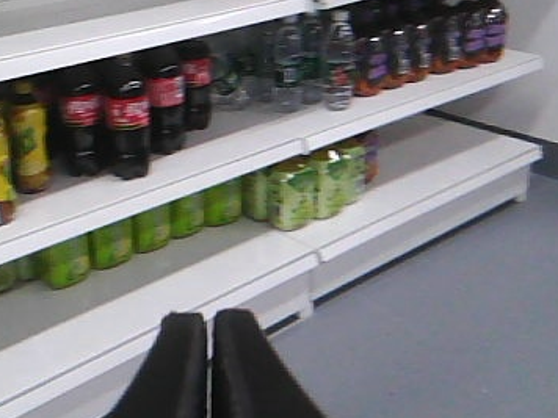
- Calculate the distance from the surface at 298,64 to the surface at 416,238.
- About 0.57 meters apart.
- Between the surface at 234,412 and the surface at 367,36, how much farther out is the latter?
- Approximately 1.77 meters.
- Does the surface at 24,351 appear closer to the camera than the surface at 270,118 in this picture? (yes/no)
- yes
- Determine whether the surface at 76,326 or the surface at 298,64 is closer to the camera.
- the surface at 76,326
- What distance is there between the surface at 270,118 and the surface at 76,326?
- ~0.65 meters
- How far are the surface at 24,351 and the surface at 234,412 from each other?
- Around 1.40 meters, point to point.
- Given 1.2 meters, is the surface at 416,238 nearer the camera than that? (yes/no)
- no
